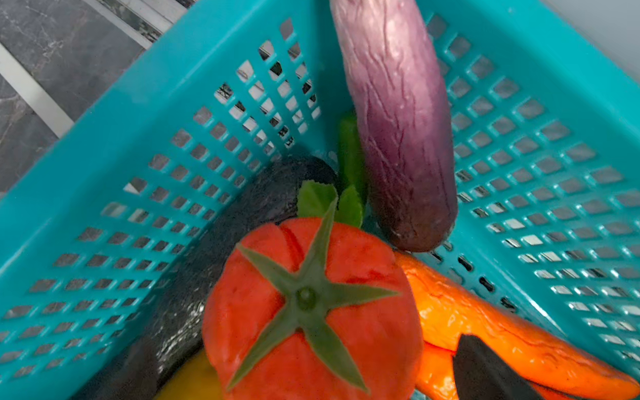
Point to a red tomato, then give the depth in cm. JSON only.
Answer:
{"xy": [307, 337], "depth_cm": 10.7}

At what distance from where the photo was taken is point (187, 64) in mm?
99

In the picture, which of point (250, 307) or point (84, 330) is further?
point (84, 330)

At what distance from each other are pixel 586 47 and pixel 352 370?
0.365ft

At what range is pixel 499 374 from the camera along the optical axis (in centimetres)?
8.4

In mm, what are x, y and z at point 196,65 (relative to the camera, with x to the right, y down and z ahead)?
(-38, -39, 100)

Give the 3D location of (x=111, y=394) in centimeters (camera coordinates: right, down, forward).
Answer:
(-4.5, 3.8, 7.6)

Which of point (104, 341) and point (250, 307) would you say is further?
point (104, 341)

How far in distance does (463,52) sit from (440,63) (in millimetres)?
10

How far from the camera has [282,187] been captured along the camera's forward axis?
16.0 cm

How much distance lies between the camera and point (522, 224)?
16.8 centimetres

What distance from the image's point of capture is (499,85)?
0.405 feet

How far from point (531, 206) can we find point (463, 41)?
0.254ft

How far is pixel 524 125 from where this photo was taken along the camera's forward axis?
12.6 centimetres

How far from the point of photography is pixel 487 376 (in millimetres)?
85

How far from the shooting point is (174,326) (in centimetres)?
15.5

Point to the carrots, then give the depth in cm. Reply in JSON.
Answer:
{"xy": [499, 325], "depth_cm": 17.4}

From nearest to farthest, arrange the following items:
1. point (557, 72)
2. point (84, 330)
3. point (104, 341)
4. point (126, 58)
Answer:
1. point (557, 72)
2. point (84, 330)
3. point (104, 341)
4. point (126, 58)

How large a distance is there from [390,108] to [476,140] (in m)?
0.056
